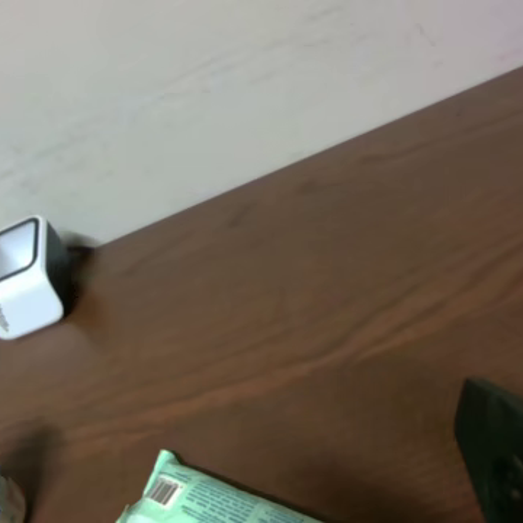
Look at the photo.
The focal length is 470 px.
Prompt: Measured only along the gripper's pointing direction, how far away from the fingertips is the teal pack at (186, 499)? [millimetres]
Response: Around 102 millimetres.

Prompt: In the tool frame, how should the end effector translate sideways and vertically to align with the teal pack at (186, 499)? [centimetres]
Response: Left by 1.1 centimetres, down by 14.8 centimetres.

